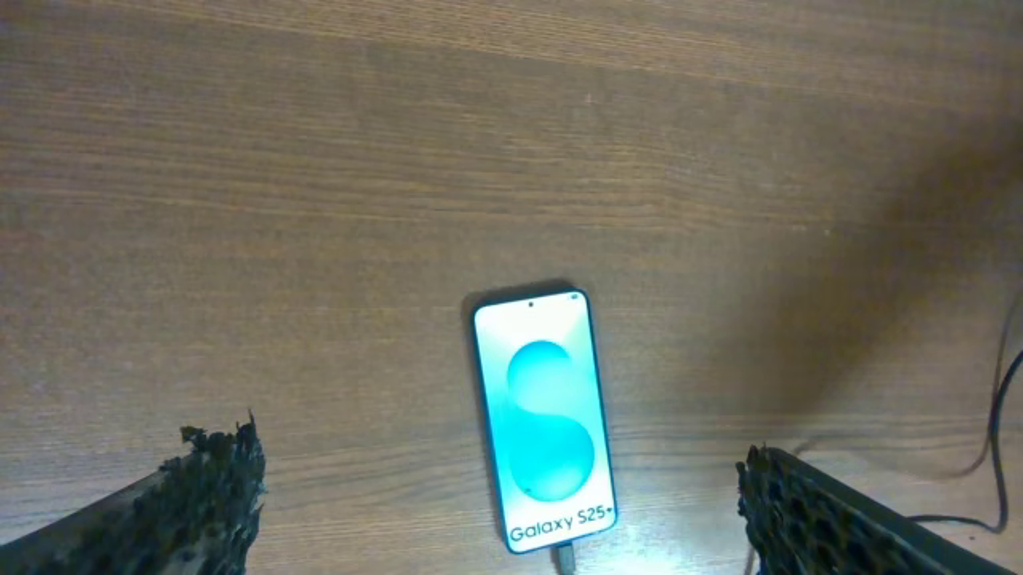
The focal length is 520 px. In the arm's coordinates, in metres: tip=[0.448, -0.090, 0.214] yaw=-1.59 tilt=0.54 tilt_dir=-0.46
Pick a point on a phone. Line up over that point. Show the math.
Phone: at (531, 329)
Spot straight below the gripper: (419, 353)
Gap right in the image ≈ 0.067 m
Gap up in the image ≈ 0.014 m
Image right, in the arm's axes = (cos(yaw), sin(yaw)) = (cos(-1.59), sin(-1.59)) = (-0.019, -1.000)
Image up, in the arm's axes = (-sin(yaw), cos(yaw)) = (1.000, -0.019)
Move = gap right × image right + gap up × image up = 0.067 × (-0.019, -1.000) + 0.014 × (1.000, -0.019) = (0.013, -0.067) m
Target = tip + move = (0.448, -0.090) + (0.013, -0.067) = (0.461, -0.157) m
Length of the move = √(0.013² + (-0.067)²) = 0.068 m
Lined up before the move (within 0.02 m)? 0.068 ≥ 0.02, so no
